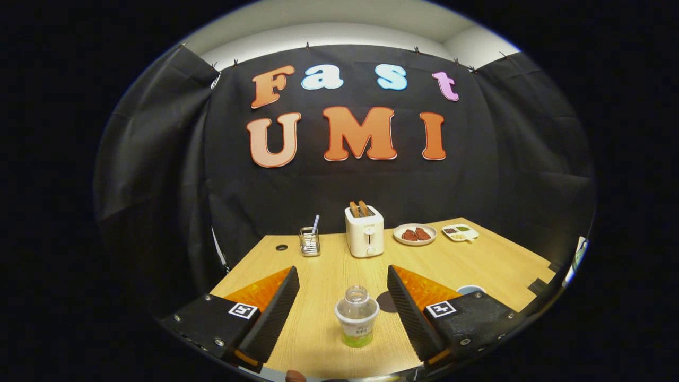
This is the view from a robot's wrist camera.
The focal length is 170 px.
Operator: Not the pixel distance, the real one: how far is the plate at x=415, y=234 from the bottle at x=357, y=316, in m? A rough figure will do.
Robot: 0.56
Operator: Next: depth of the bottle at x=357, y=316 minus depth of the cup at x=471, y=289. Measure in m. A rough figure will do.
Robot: -0.05
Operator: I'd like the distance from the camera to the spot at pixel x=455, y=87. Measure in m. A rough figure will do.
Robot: 0.73
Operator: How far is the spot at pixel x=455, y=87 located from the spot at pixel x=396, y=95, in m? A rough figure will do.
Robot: 0.51
